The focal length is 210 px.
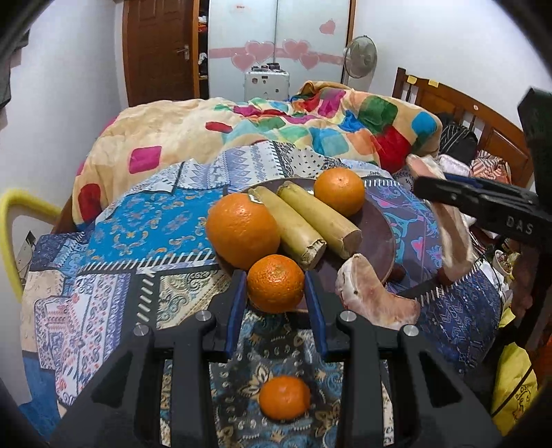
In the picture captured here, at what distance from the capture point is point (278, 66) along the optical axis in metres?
1.437

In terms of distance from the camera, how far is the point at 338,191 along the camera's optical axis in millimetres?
226

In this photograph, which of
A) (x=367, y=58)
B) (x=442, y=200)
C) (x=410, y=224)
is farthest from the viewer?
(x=367, y=58)

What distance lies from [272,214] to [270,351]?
12.6cm

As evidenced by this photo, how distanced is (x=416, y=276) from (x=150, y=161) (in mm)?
565

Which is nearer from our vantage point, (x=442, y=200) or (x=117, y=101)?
(x=442, y=200)

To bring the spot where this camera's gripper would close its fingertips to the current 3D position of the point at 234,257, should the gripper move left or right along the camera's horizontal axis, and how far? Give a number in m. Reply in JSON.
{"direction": "left", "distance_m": 0.033}

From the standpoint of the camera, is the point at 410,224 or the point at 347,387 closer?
the point at 347,387

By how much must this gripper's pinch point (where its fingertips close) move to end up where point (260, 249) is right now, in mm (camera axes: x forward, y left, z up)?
(31, 12, 14)

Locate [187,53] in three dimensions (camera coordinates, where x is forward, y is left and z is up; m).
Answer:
(1.648, 0.994, 1.885)

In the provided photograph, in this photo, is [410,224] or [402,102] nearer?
[410,224]

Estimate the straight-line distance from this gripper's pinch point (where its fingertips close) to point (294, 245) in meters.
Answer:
0.058

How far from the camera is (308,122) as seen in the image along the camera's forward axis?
0.623 m

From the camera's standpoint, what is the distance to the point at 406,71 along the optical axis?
3.605 ft

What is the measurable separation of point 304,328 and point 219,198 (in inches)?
7.76

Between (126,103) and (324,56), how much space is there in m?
2.299

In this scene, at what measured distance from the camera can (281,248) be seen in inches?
7.85

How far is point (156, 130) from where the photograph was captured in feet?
1.711

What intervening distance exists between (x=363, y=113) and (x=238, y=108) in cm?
53.5

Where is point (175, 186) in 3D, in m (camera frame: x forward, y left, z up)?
(0.394, 0.207, 0.073)

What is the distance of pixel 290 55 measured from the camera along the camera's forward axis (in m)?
1.554

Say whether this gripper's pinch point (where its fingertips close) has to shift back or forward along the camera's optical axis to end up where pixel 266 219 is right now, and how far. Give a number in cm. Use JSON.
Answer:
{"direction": "forward", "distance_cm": 3.3}

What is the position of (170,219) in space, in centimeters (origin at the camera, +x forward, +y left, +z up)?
(24.7, 13.6, 0.4)

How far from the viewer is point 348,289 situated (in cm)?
13.3

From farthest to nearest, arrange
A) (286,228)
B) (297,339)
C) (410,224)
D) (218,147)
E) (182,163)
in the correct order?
(218,147) > (182,163) > (410,224) > (286,228) > (297,339)

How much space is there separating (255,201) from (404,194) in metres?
0.279

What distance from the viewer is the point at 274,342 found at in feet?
0.489
